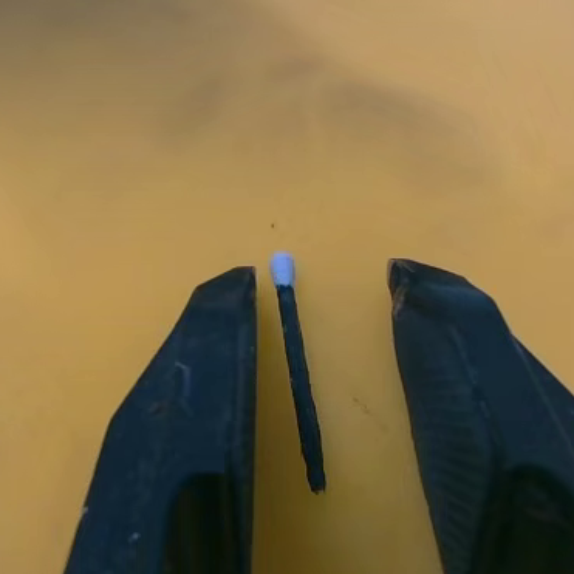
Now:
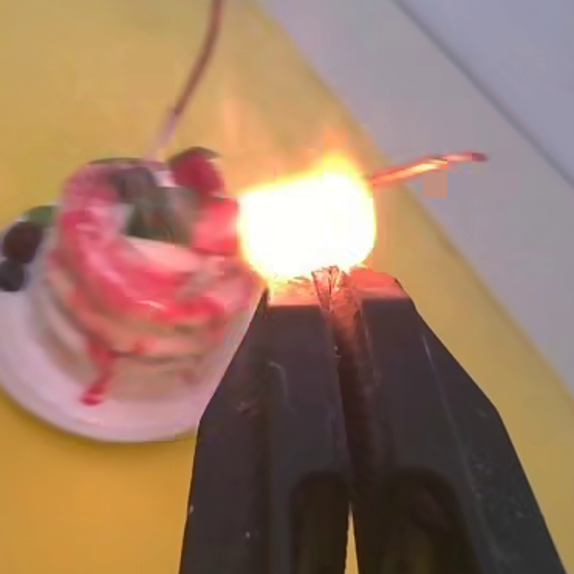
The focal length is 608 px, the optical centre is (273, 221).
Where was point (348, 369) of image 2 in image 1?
on the gripper
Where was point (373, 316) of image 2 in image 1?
on the gripper
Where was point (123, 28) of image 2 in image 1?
out of view
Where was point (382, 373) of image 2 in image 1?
on the gripper
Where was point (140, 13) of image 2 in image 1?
out of view
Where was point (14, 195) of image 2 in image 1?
out of view
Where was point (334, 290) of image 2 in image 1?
moved
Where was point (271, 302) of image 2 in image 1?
on the gripper
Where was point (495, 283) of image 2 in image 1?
out of view
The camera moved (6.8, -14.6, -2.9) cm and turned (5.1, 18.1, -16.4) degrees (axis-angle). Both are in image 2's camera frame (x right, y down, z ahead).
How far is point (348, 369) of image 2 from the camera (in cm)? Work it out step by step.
In image 1: it moves with the camera, so can't triangulate
Estimated depth ≈ 7.3 cm
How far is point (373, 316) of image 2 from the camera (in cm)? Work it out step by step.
In image 1: it moves with the camera, so can't triangulate
Estimated depth ≈ 7.6 cm
